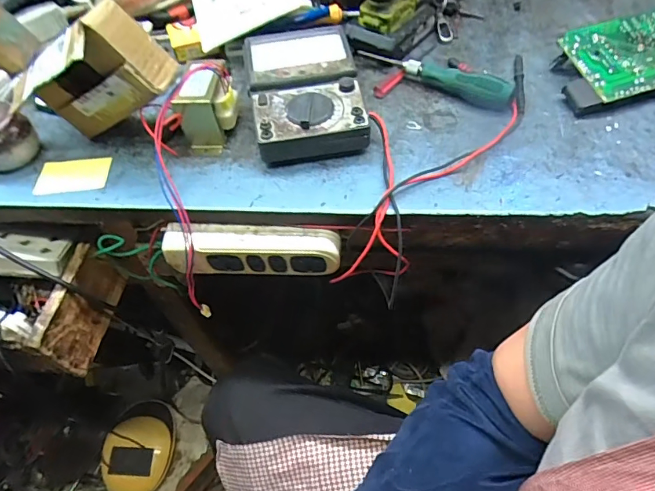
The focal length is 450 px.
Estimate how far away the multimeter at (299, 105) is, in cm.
47.1
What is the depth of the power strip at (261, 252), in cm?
44.9
